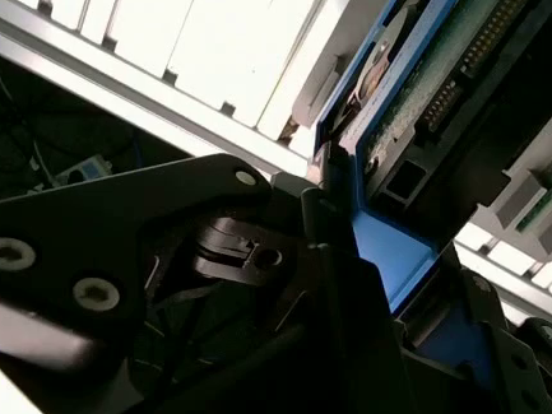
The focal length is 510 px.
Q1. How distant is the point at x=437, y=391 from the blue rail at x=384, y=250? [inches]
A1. around 2 inches

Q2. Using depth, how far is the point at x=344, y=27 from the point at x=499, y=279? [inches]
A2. around 8 inches

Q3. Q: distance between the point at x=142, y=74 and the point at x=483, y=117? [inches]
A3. around 10 inches

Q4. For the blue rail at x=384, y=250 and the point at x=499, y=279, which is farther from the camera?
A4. the point at x=499, y=279

